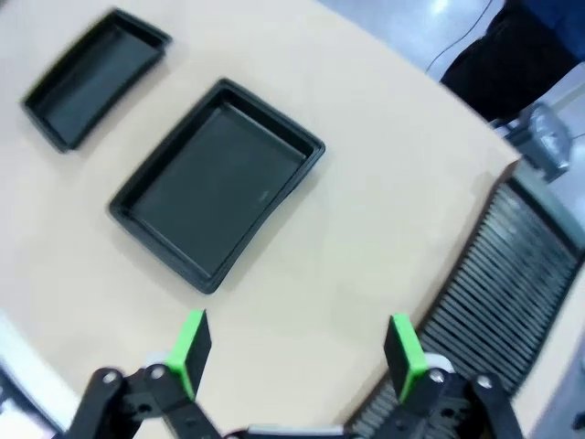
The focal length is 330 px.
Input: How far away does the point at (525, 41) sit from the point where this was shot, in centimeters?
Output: Roughly 60.1 cm.
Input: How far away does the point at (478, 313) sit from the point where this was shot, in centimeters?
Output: Roughly 31.7 cm.
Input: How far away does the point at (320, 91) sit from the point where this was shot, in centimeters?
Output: Roughly 36.8 cm.
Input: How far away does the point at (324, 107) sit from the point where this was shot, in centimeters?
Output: Roughly 36.4 cm.
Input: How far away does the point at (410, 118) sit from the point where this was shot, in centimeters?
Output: Roughly 37.5 cm.
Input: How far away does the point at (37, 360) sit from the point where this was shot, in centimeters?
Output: Roughly 28.3 cm.
